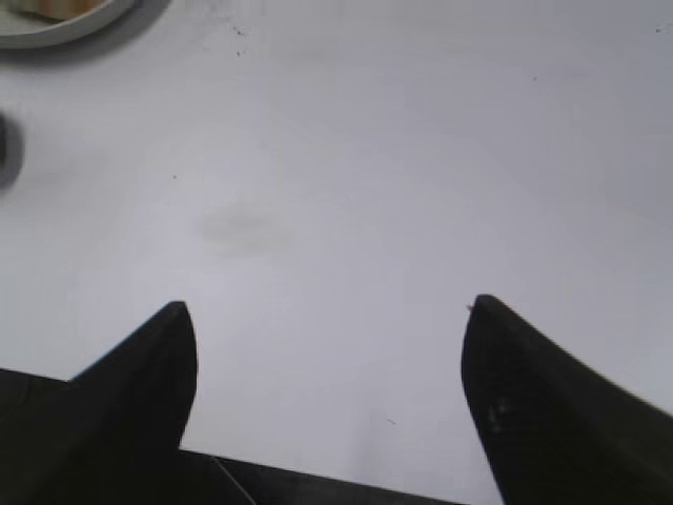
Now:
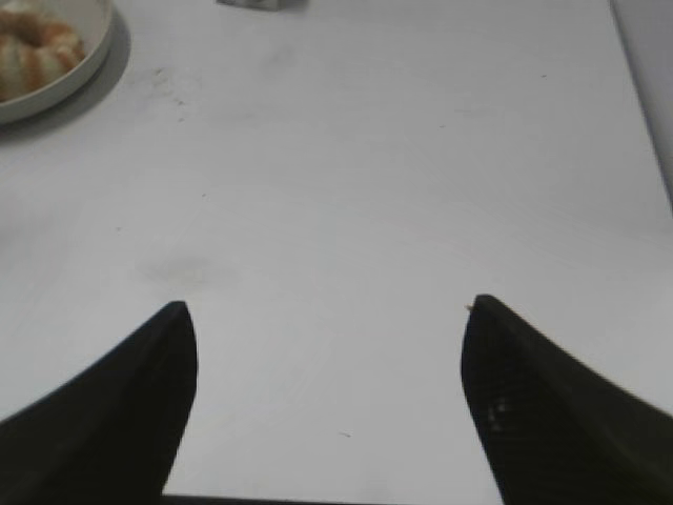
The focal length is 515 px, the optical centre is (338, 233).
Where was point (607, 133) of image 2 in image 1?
out of view
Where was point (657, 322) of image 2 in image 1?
out of view
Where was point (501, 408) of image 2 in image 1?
on the gripper
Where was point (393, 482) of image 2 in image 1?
[454, 472]
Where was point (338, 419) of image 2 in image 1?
[403, 396]
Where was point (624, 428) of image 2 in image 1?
on the gripper
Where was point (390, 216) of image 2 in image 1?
[491, 173]
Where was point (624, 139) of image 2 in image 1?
out of view
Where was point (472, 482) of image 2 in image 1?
hidden
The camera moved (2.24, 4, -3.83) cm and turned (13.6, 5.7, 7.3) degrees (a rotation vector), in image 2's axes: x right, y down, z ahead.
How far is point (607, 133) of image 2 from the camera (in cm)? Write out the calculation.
Same point in image 1: out of view, so can't triangulate
Estimated depth ~ 38.7 cm
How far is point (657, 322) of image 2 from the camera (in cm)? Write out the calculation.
Same point in image 1: out of view, so can't triangulate
Estimated depth ~ 30.4 cm
